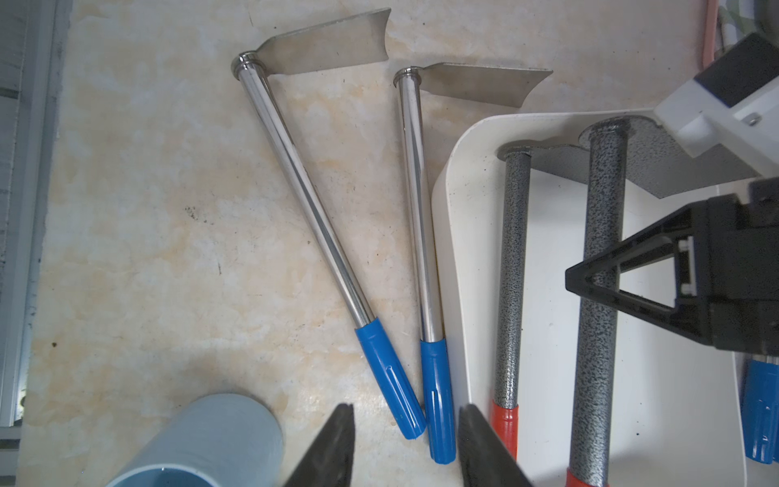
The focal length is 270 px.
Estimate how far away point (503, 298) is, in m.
0.25
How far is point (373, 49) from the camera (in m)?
0.26
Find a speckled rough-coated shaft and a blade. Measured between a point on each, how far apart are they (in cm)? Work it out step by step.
Speckled rough-coated shaft: pixel (517, 159), depth ≈ 24.4 cm
Blade: pixel (342, 43), depth ≈ 24.0 cm
Difference in the image plane ≈ 18.3 cm
Depth difference = 24.4 - 24.0 = 0.4 cm
Straight-line distance = √(difference in the image plane² + depth difference²) = √(18.3² + 0.4²) = 18.3 cm
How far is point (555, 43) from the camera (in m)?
0.30
